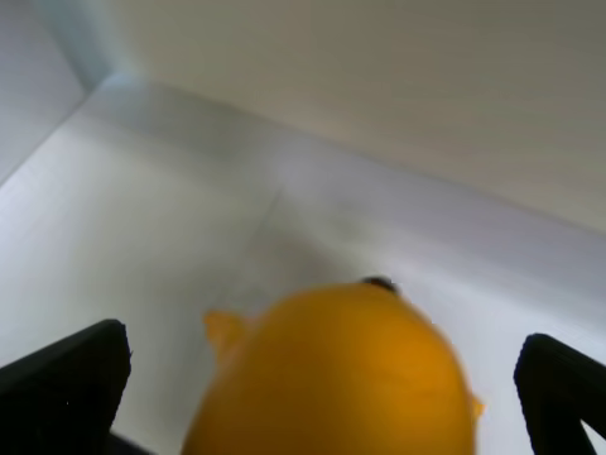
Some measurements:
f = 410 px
Prompt: Estimate the distance between the camera and the surface at <402, 181>. In millimetres, please. Answer in JSON.
Response: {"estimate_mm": 248}

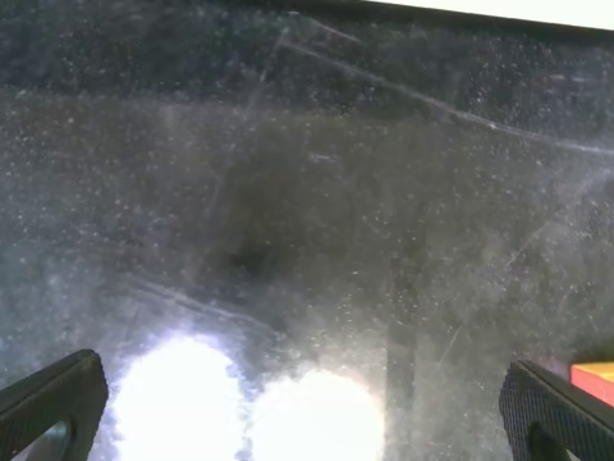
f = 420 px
Prompt: Estimate the distance between the camera and the surface at <9, 99>. In millimetres, please. Answer in JSON.
Response: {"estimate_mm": 239}

